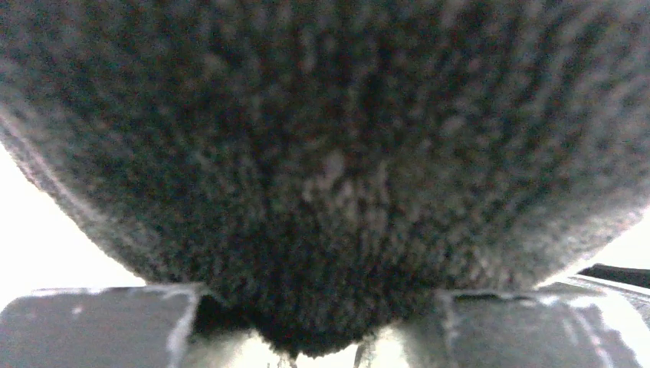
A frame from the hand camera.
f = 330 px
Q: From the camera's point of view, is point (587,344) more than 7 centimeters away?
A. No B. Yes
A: A.
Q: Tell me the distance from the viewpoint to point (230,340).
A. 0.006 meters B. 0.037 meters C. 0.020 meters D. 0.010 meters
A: B.
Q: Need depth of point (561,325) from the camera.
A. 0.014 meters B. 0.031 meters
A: B.
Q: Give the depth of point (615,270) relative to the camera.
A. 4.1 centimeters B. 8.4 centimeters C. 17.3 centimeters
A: C.
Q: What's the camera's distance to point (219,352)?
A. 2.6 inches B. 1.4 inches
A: B.
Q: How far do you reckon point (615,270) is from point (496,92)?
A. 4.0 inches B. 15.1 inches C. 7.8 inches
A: C.
